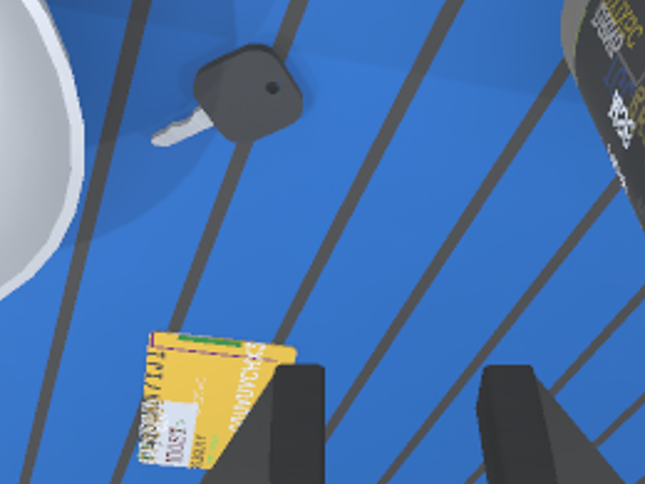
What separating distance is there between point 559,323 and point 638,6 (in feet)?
0.48

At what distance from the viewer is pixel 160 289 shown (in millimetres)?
280

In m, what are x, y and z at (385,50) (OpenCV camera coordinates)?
(0.017, -0.051, 0.220)

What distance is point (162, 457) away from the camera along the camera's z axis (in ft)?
1.14

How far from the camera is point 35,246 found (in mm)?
212

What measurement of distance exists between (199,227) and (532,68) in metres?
0.11

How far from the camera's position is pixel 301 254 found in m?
0.27

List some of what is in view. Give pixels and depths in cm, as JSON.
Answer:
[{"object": "key", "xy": [239, 98], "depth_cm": 22.4}, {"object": "card", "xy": [199, 393], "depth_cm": 31.8}]

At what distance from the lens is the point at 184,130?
23.2 centimetres

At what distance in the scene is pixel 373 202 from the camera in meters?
0.26

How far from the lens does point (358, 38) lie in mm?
217

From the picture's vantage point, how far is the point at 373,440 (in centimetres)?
34.3

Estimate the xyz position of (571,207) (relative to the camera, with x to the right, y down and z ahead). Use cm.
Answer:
(7.9, -1.1, 25.8)
